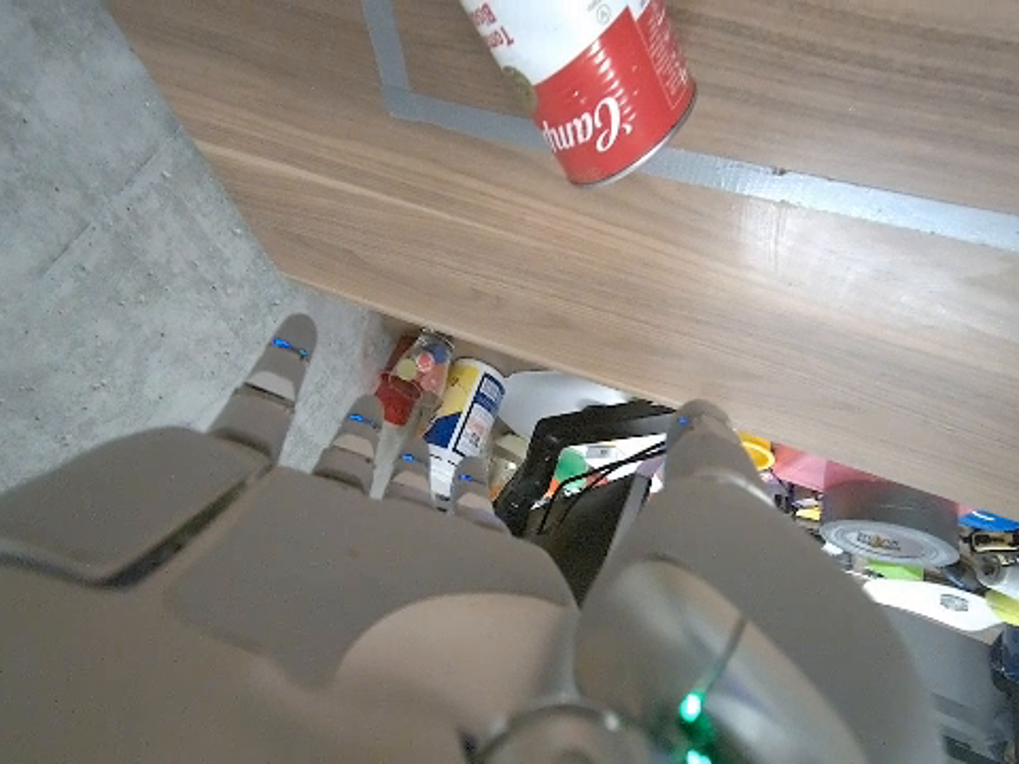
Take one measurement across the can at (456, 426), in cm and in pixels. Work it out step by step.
Real span ≈ 9.9 cm
Edges: (433, 417), (488, 439)
Span in the image = √((488 - 433)² + (439 - 417)²) = 59 px
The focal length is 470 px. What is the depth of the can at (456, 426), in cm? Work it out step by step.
Distance = focal length · real span / span in the image = 470 · 9.9 / 59 = 78.9 cm
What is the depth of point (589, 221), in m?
0.323
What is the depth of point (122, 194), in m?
0.380
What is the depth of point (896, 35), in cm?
18.9
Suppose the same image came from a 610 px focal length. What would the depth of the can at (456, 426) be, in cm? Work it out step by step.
Distance = focal length · real span / span in the image = 610 · 9.9 / 59 = 102.4 cm
